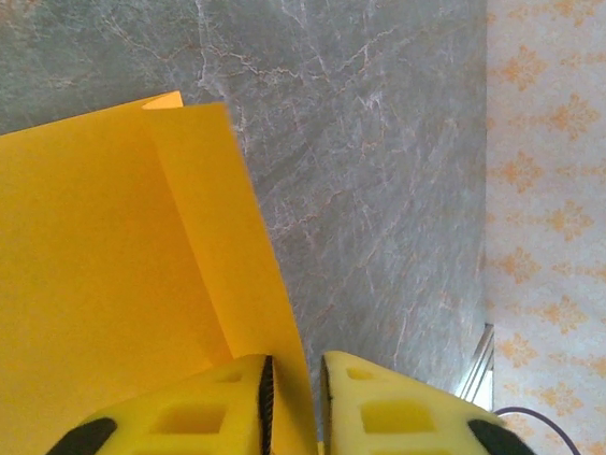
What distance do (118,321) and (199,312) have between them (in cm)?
2.5

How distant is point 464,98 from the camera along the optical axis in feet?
1.494

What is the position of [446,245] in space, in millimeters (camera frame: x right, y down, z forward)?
(144, 18, 429)

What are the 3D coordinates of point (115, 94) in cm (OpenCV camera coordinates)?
(-5.5, -3.9, 12.2)

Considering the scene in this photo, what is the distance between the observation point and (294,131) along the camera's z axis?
198mm

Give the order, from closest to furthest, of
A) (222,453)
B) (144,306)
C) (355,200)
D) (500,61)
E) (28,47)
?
(222,453) < (28,47) < (144,306) < (355,200) < (500,61)

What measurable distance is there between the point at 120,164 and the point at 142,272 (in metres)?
0.031

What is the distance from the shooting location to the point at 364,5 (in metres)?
0.249

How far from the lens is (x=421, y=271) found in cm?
36.8

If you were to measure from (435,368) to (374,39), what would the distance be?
0.317 meters

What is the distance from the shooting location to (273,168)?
187 millimetres

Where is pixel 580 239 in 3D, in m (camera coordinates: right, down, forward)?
(0.383, 0.016, 0.588)

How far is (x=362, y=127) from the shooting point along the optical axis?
0.257 meters

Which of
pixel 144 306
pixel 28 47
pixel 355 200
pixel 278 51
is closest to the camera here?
pixel 28 47

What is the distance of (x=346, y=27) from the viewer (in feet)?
0.766

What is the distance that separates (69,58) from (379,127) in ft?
0.668

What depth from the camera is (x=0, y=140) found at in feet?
0.318

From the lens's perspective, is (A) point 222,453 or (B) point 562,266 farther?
(B) point 562,266

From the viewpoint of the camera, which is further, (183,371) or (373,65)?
(373,65)

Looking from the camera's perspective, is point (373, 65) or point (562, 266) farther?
point (562, 266)

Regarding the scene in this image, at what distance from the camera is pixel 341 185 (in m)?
0.239

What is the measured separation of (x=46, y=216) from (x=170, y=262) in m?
0.036

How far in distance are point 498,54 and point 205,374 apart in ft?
2.078
